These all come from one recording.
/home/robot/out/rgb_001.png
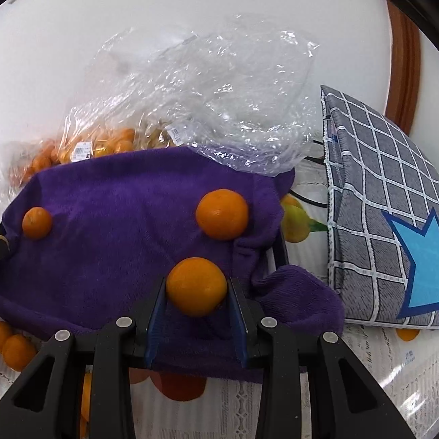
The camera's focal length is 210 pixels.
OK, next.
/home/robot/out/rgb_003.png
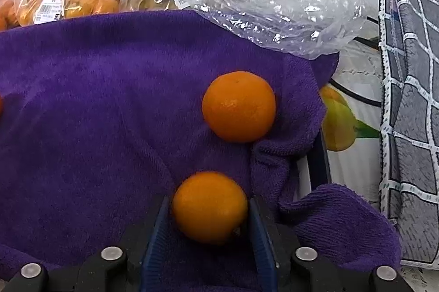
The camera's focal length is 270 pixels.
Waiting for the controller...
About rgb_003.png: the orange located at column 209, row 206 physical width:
31 mm.
